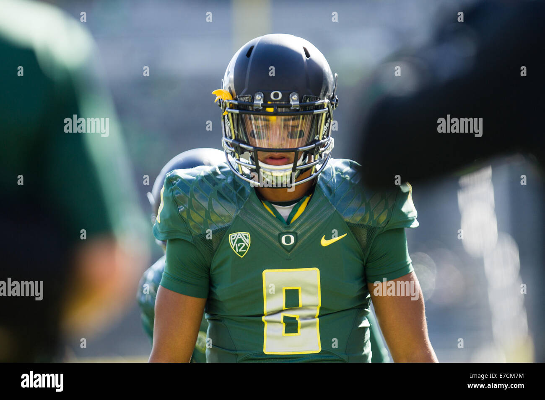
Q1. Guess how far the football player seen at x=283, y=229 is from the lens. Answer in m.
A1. In this image, the depth of the football player seen at x=283, y=229 is roughly 1.939 m.

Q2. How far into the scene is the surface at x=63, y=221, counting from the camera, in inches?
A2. In camera coordinates, the surface at x=63, y=221 has a depth of 79.7 in.

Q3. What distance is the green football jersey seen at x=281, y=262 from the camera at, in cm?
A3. The green football jersey seen at x=281, y=262 is at a depth of 192.1 cm.

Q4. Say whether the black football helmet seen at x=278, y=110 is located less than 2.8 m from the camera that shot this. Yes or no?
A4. yes

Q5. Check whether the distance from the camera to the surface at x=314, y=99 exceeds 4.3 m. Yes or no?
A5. no

